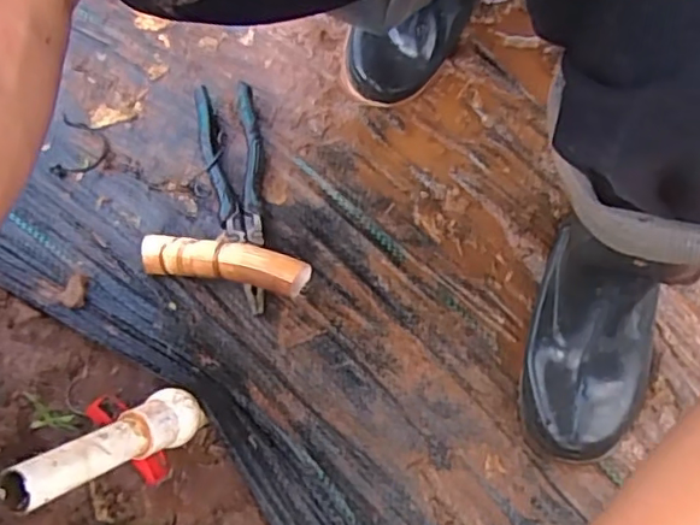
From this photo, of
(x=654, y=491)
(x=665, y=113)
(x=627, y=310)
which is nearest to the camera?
(x=665, y=113)

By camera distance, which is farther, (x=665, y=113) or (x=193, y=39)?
(x=193, y=39)

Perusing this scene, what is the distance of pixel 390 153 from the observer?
2.084 ft

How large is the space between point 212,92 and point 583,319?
1.305 ft

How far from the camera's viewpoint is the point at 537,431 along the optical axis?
511mm

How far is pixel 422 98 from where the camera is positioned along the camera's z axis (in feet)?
2.14

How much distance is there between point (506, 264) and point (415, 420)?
16.0 cm

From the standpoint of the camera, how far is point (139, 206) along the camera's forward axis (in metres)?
0.60

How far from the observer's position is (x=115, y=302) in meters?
0.54

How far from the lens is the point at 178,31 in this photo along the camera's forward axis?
67.9 cm

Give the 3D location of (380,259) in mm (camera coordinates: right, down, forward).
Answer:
(26, -3, 590)

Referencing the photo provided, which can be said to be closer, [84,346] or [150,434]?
[150,434]

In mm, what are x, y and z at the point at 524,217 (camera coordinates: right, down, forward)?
(157, -41, 604)

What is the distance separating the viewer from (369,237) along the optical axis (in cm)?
59.7

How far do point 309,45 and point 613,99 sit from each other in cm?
48.8

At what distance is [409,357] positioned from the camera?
55.7 centimetres

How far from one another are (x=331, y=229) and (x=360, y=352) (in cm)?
11.4

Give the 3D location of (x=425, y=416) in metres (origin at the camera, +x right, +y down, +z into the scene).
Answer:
(0.062, 0.125, 0.545)

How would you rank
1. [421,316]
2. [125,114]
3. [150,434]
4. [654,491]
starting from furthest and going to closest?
1. [125,114]
2. [421,316]
3. [150,434]
4. [654,491]

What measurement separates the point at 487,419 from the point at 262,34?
43.2cm

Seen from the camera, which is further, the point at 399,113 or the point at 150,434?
the point at 399,113

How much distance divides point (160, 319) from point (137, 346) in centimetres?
3.6

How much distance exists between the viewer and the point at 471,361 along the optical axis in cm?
56.0
